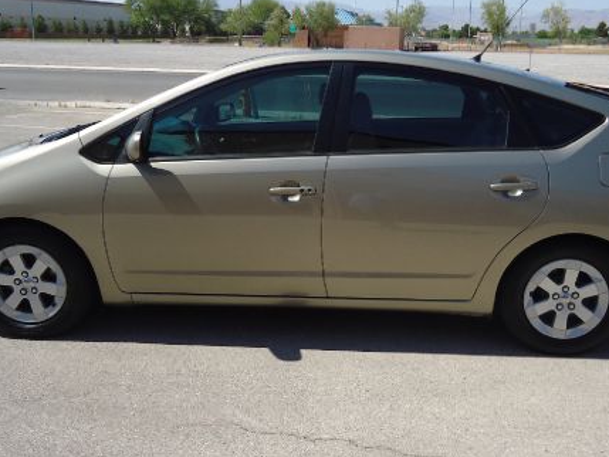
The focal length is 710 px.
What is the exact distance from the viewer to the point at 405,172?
3.75 m

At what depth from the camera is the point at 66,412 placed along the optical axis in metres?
3.42

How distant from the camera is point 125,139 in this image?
3986mm

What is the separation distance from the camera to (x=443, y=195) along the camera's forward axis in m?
3.73

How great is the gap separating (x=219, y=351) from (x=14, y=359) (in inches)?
43.9

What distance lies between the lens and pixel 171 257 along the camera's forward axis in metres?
4.01

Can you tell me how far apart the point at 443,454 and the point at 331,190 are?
147 centimetres

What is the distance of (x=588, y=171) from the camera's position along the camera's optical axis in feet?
12.2

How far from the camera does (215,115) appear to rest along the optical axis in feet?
13.2

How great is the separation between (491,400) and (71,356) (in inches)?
90.2

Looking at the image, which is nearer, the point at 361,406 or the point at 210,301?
the point at 361,406

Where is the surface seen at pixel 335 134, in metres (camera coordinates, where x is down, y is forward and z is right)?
(-0.52, 3.85, 0.17)

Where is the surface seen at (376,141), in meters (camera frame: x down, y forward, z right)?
(-0.48, 3.85, 0.40)

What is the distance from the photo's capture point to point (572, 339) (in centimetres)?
390

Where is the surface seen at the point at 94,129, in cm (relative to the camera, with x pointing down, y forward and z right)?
(-57, 408, -120)

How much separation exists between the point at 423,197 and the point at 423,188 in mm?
53

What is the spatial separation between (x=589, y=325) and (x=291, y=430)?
5.91ft

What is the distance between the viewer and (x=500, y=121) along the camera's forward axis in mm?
3847

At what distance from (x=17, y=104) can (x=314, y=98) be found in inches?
579
